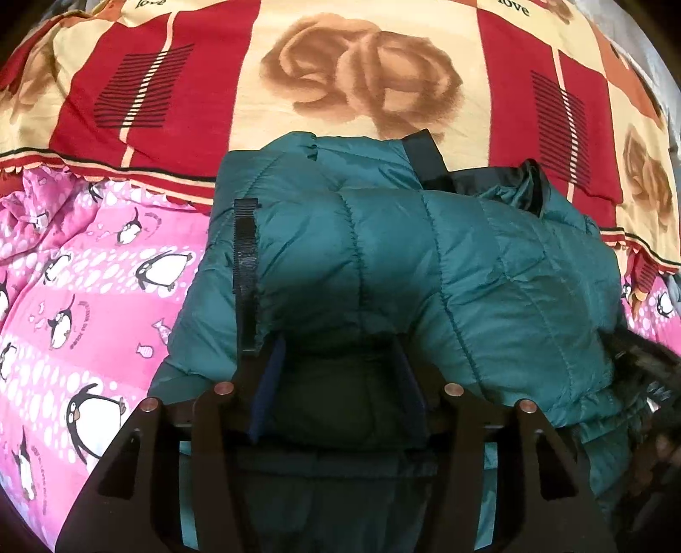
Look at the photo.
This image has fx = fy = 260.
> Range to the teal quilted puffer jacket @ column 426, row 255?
12.5 cm
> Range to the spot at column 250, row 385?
7.7 cm
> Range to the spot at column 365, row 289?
11.8 cm
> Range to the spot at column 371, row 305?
12.0 cm
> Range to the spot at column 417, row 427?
7.0 cm
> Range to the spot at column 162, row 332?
14.6 cm
